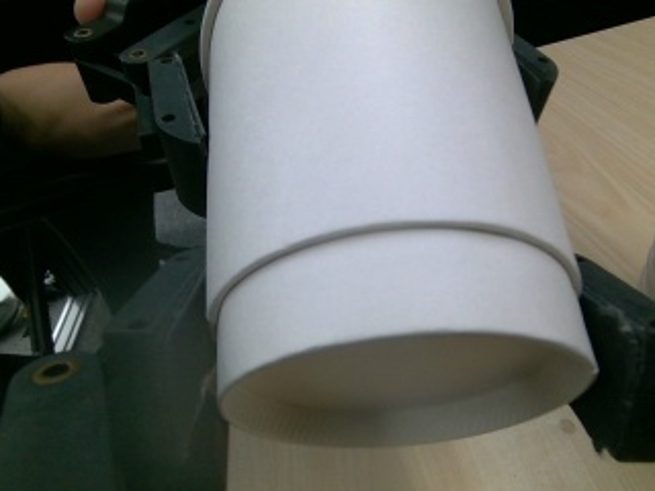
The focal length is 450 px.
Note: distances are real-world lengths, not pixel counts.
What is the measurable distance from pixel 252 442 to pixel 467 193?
0.191m

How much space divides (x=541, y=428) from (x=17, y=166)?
0.436 metres

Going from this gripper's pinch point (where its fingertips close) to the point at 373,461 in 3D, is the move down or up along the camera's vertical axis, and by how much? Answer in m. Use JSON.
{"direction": "down", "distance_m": 0.087}

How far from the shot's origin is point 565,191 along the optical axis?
29.9 cm

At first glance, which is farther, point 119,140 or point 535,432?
point 119,140

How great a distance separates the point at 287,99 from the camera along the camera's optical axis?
67 millimetres

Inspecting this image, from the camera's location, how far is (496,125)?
6.8 centimetres

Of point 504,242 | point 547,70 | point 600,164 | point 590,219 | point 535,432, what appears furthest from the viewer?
point 600,164

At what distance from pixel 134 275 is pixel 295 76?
445 millimetres

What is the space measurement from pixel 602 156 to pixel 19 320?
1410 millimetres

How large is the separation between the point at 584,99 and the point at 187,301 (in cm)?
42.5

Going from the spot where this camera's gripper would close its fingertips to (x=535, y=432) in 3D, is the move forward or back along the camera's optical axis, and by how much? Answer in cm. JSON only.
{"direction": "forward", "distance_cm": 7.4}

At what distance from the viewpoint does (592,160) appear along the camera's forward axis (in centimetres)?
31.8

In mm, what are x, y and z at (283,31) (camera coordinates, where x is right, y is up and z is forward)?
(-7, 35, 72)

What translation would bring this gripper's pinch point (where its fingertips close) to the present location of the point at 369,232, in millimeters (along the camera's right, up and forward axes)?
(-5, 8, -56)

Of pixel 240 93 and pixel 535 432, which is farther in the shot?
pixel 535 432

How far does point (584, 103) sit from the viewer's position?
1.246ft

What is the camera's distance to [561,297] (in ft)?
0.205

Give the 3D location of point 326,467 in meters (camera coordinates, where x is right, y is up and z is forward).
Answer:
(0.000, -0.098, 0.196)

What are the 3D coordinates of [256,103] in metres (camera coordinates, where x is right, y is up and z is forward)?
(-0.011, 0.022, 0.070)

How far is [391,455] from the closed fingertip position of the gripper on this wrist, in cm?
11.8

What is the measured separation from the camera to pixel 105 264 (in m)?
0.446

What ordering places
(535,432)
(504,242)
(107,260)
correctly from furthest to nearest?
(107,260) → (535,432) → (504,242)

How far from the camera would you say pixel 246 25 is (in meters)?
0.082

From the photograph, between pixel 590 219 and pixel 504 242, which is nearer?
pixel 504 242

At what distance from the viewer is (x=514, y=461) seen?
0.180 meters

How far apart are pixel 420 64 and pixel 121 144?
13.57 inches
